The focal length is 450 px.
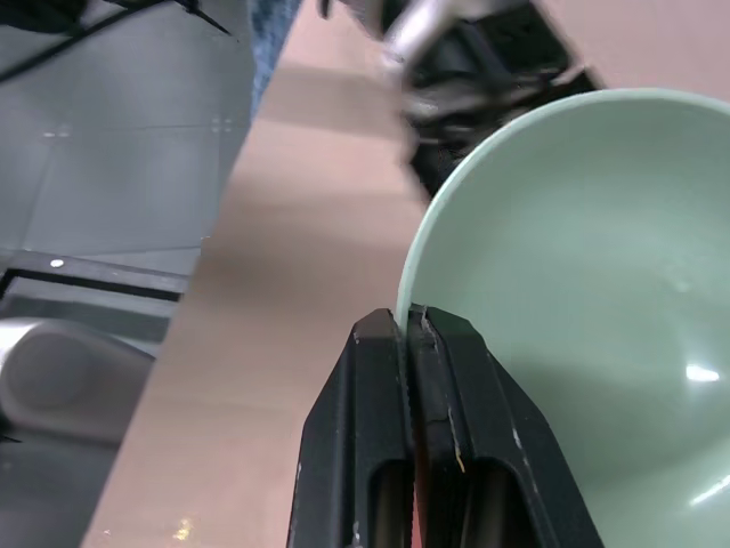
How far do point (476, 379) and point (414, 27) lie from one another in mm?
150

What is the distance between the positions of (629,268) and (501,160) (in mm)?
61

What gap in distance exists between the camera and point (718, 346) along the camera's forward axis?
0.12 m

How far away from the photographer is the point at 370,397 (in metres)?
0.06

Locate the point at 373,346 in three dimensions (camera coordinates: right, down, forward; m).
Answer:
(0.003, 0.012, 0.074)

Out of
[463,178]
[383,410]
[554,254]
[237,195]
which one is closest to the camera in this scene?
[383,410]

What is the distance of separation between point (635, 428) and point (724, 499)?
2.6 cm

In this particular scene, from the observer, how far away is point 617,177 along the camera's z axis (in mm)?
115

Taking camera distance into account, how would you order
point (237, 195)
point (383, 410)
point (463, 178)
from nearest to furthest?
point (383, 410)
point (463, 178)
point (237, 195)

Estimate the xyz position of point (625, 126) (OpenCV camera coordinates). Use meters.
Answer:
(0.060, -0.033, 0.099)

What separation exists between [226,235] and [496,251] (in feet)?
0.55

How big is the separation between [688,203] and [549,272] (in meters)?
0.04

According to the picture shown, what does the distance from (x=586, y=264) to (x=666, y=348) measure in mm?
34

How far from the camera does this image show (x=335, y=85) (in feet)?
1.03

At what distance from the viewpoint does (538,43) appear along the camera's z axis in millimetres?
163

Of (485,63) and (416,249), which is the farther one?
(485,63)

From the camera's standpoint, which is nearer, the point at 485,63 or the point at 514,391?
the point at 514,391

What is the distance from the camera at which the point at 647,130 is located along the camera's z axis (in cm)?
10.1

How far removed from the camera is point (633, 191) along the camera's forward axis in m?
0.12

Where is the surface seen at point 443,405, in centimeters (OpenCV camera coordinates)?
(1.2, 1.9, 6.5)

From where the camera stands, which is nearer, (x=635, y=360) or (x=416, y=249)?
(x=416, y=249)

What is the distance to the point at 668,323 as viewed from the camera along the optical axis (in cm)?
12.7

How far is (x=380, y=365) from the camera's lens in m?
0.07
